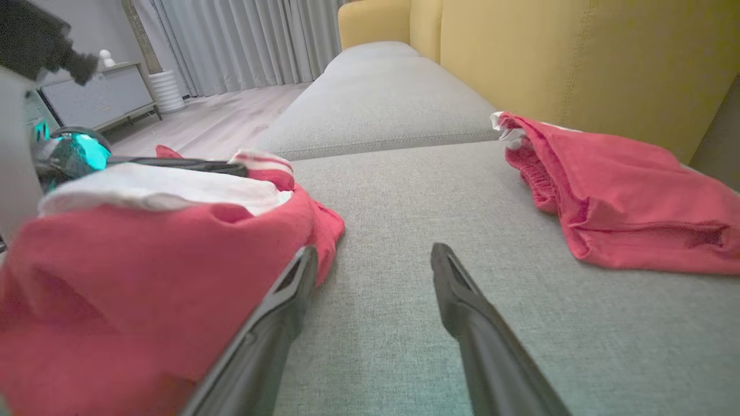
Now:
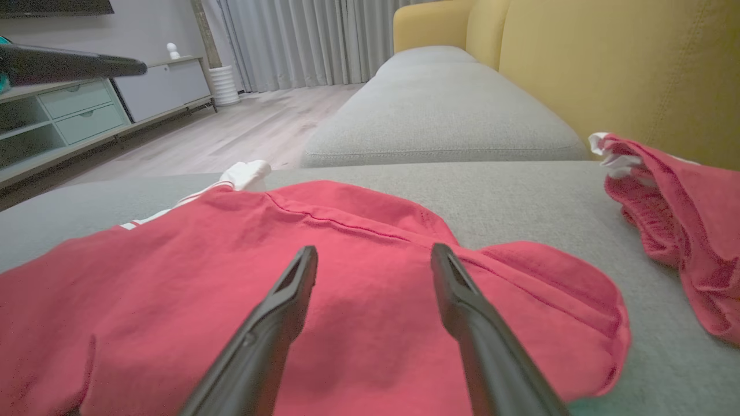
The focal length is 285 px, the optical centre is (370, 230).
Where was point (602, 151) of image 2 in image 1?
[499, 127]
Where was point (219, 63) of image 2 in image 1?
[160, 68]
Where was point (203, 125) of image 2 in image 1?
[147, 134]
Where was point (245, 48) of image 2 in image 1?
[186, 51]
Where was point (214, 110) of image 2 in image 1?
[158, 117]
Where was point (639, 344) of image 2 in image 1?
[522, 272]
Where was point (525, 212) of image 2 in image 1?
[445, 184]
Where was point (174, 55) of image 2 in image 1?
[109, 63]
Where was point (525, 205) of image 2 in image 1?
[446, 179]
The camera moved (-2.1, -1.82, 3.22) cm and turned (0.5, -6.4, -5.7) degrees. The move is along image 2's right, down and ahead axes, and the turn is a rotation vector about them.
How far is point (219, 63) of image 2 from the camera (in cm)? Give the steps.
Same point in image 1: (160, 68)
Lens distortion: small
Without the rotation = (160, 68) rotated by (-0.5, 6.4, 5.7) degrees = (222, 65)
Parallax in x = 222 − 219 = 3 px, too small to triangulate
Estimated depth ≈ 286.8 cm
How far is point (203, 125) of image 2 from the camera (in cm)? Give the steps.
Same point in image 1: (147, 134)
Lens distortion: small
Without the rotation = (147, 134) rotated by (-0.5, 6.4, 5.7) degrees = (204, 125)
Parallax in x = 204 − 203 = 1 px, too small to triangulate
Estimated depth ≈ 232.6 cm
